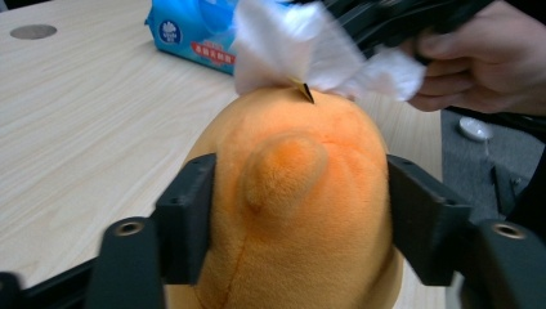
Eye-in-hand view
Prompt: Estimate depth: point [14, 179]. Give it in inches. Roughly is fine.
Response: 8 in or so.

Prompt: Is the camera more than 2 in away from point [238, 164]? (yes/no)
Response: yes

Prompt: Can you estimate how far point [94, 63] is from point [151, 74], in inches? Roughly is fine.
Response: Roughly 3 in.

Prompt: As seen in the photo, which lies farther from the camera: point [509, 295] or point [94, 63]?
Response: I'd go with point [94, 63].

